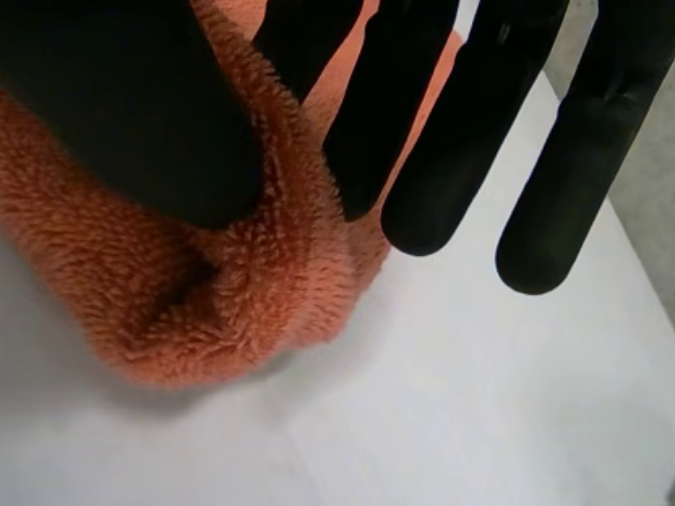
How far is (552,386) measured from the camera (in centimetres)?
31.6

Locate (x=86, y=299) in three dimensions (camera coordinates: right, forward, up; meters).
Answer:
(-0.051, 0.129, -0.009)

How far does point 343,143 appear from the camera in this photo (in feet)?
0.448

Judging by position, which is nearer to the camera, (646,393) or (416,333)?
(416,333)

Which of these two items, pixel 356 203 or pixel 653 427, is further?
pixel 653 427

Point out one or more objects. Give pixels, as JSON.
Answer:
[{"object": "orange towel", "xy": [205, 294]}]

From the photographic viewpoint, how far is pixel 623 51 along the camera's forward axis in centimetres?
11.5

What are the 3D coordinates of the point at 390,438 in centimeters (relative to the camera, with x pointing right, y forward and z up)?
(1.7, 20.1, -5.9)

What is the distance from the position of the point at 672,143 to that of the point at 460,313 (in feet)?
1.411

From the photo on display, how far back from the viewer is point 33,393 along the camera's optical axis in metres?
0.124

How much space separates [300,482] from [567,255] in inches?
3.64

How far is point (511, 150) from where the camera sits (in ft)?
1.404

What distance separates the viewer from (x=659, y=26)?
110mm

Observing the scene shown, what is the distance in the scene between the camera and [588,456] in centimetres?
31.3

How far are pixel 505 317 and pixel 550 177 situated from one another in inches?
7.67

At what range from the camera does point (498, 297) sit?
30.9 centimetres

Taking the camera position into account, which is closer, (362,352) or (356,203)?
(356,203)

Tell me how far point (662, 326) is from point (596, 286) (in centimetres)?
17.7
